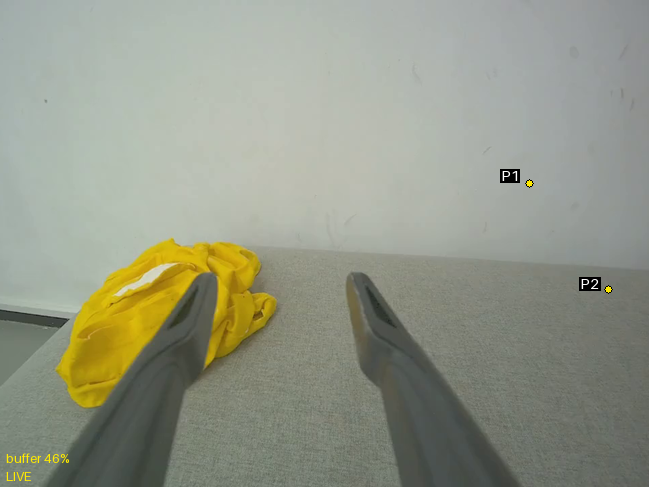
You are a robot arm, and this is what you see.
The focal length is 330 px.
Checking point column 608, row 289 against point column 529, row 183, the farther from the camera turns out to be point column 529, row 183.
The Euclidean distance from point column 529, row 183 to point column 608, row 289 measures 196 mm.
